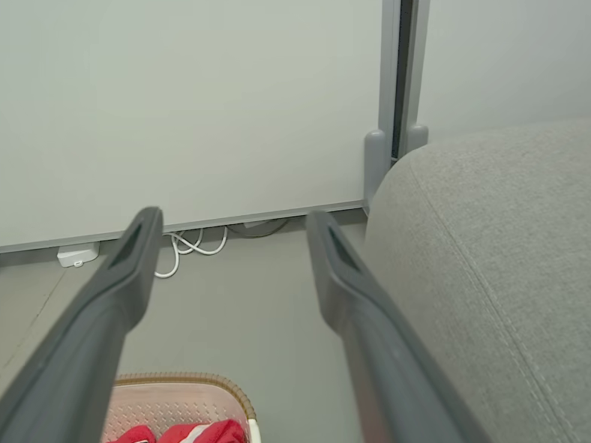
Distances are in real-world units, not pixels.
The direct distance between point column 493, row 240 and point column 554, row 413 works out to 13.2 cm.
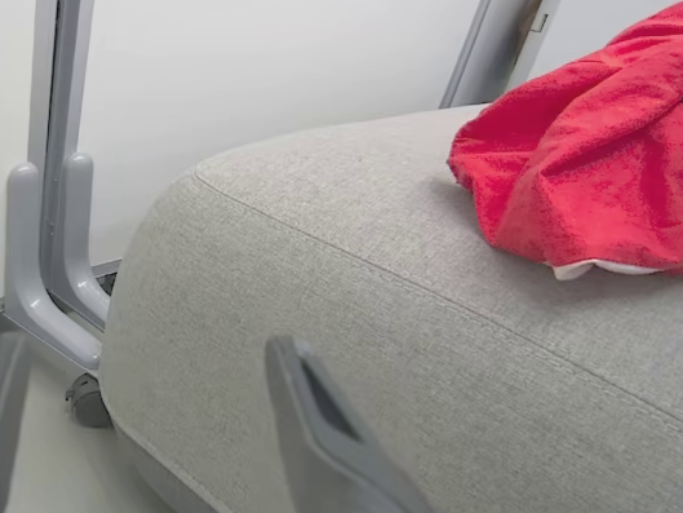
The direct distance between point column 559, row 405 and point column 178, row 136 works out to 64.2 cm.
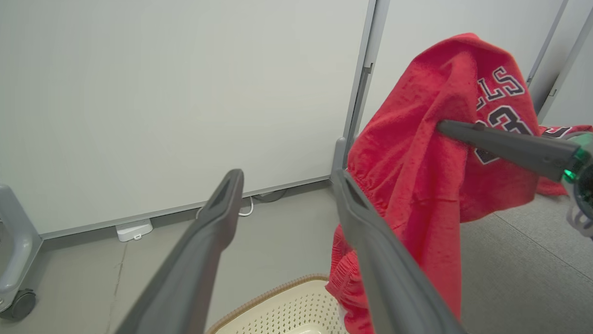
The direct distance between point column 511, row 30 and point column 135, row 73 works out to 138.3 cm.
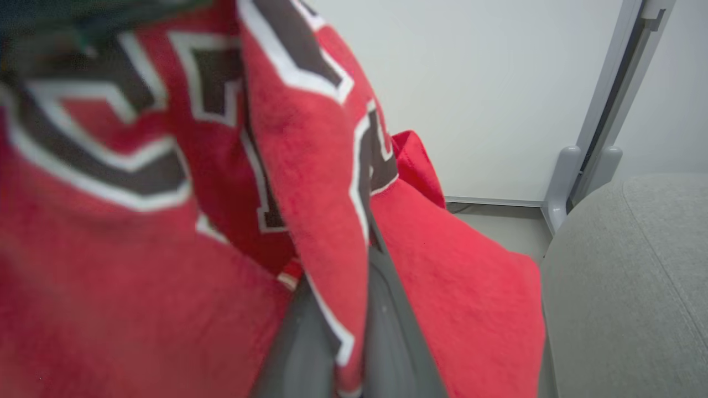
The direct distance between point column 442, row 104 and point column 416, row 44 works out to 14.1 cm.
